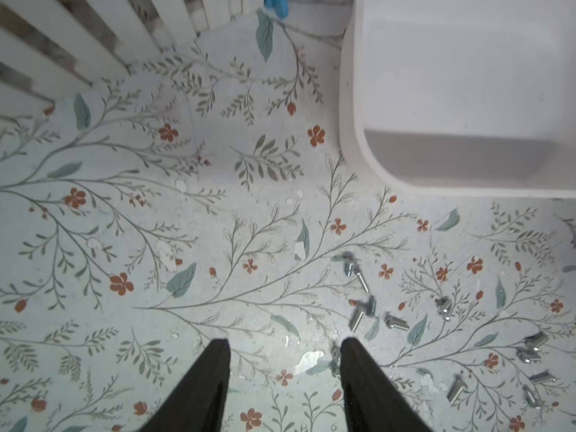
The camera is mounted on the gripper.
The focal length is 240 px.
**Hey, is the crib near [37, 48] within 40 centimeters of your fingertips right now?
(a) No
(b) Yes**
(b) Yes

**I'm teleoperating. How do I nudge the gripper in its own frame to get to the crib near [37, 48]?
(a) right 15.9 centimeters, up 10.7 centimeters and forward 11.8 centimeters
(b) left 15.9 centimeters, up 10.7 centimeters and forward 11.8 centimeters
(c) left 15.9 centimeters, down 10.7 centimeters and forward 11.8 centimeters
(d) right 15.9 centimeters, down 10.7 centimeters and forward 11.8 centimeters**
(b) left 15.9 centimeters, up 10.7 centimeters and forward 11.8 centimeters

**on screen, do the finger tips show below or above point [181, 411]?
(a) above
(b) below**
(a) above

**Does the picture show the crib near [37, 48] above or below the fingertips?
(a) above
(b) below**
(a) above

